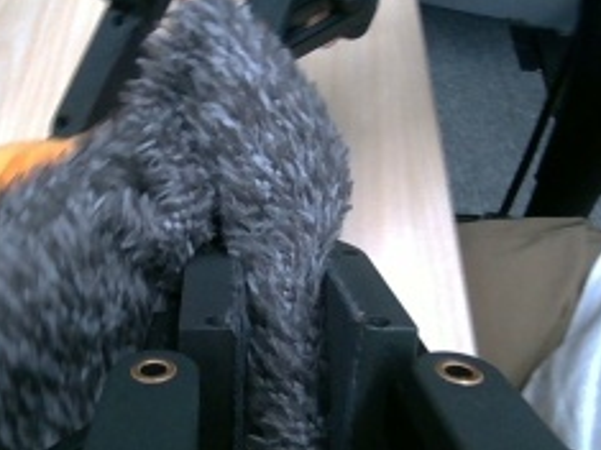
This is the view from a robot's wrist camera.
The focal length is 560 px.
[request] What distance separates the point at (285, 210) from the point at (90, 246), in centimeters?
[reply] about 3.0 centimeters
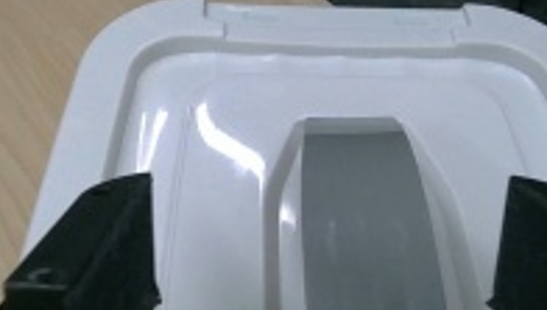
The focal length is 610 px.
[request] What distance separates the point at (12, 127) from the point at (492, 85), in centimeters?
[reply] about 26.3 centimeters
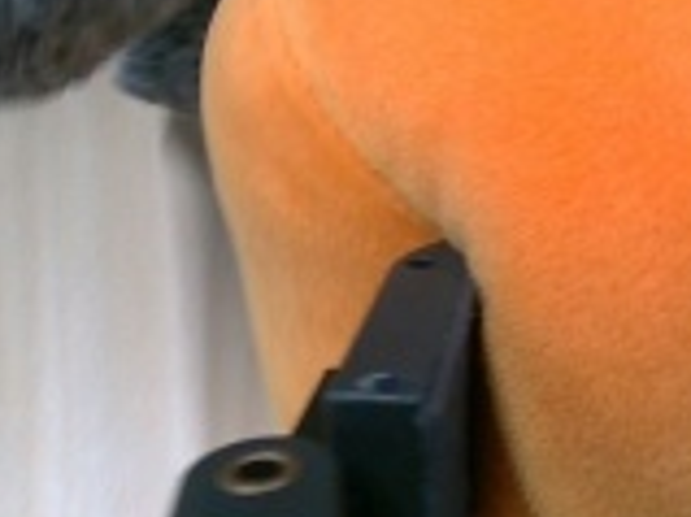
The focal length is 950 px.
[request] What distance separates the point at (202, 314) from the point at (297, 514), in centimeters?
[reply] about 16.5 centimeters
